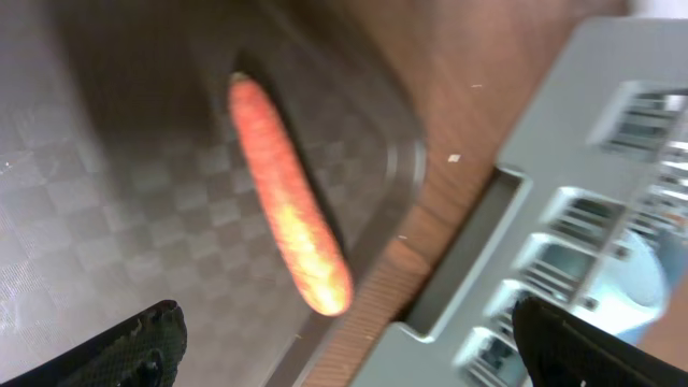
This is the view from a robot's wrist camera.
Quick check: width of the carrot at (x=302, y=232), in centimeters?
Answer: Best guess: 2.3 centimeters.
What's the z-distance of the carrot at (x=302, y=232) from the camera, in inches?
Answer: Close to 6.7 inches.
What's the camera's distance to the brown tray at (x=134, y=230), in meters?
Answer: Its depth is about 0.140 meters.
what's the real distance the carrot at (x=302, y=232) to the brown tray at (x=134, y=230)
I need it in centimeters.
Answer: Estimated: 7.1 centimeters.
